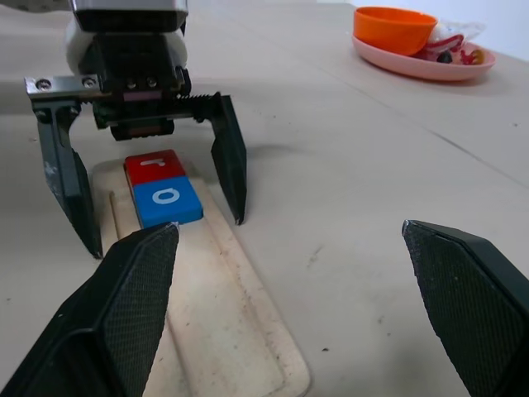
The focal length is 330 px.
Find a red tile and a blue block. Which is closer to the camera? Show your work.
Red tile: pixel (157, 165), depth ≈ 20.1 cm
Blue block: pixel (166, 200), depth ≈ 17.8 cm
Depths: 17.8 < 20.1
Closer: blue block
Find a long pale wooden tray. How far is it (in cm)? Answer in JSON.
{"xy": [226, 346], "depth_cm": 12.6}
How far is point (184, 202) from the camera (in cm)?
17.8
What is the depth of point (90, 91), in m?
0.157
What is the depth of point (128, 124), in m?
0.189
